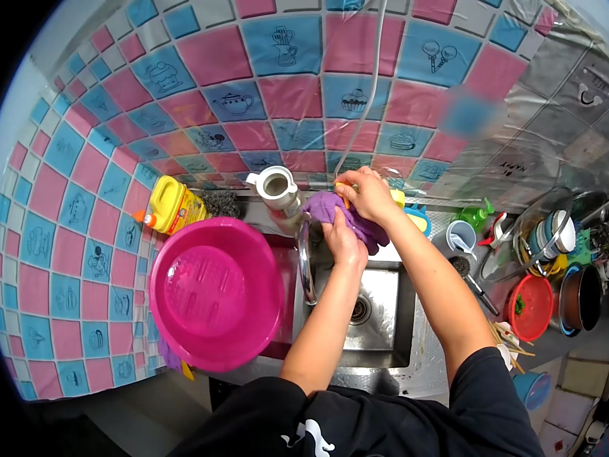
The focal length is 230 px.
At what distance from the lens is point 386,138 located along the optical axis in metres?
0.388

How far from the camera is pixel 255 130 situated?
0.415 metres

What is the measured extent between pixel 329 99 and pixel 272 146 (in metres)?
0.180

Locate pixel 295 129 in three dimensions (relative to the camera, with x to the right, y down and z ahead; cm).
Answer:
(-2.0, -17.9, 39.8)

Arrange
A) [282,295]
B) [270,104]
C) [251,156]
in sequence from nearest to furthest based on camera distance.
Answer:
[270,104] < [251,156] < [282,295]

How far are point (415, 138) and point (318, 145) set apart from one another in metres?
0.188

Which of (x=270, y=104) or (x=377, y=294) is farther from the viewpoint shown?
(x=377, y=294)

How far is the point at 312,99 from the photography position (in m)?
0.317

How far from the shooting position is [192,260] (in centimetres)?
68.7

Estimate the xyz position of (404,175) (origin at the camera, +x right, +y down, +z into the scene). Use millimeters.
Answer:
(235, -129, 513)

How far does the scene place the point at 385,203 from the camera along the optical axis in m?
0.351

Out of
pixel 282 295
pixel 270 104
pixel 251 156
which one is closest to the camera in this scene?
pixel 270 104

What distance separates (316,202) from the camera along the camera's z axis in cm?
42.7

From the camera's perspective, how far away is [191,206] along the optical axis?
2.116 feet

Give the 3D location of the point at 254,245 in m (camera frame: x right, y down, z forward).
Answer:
(-0.148, 0.049, 0.676)

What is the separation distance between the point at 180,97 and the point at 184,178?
0.362m

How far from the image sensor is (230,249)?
28.45 inches

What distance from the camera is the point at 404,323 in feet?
2.407

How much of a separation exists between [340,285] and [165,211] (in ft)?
1.591

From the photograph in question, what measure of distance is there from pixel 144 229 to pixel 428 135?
78.3 cm

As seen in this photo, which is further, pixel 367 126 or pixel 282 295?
pixel 282 295

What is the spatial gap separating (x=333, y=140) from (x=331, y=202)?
120mm

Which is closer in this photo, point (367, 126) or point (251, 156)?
point (367, 126)
